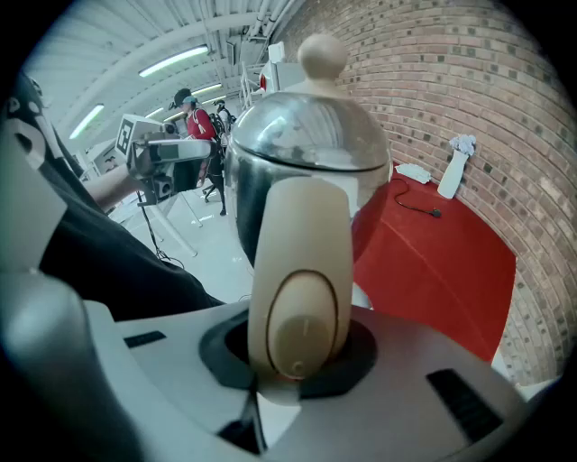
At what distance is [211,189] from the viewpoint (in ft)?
7.021

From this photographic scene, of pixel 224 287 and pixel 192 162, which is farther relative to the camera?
pixel 224 287

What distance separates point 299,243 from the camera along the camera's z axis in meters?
0.061

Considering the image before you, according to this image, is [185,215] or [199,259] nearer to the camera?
[199,259]

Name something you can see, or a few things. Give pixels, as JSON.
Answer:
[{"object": "cream handle", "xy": [300, 289]}]

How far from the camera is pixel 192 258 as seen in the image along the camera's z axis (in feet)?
4.139

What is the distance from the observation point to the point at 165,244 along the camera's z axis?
4.723ft

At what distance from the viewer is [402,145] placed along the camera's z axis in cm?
66.3

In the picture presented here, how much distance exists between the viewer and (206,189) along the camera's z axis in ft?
7.243

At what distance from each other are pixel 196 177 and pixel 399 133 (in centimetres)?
113.7

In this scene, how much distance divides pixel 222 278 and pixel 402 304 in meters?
1.256

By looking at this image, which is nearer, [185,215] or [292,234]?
[292,234]

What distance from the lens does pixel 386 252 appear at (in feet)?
1.113

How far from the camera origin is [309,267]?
0.196ft

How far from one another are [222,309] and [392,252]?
433 mm

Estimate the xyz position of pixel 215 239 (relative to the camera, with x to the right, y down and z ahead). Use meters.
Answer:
(-0.845, 0.135, 1.431)

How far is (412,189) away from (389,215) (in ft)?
0.964

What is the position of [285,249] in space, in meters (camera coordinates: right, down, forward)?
(-0.002, 0.010, 0.062)
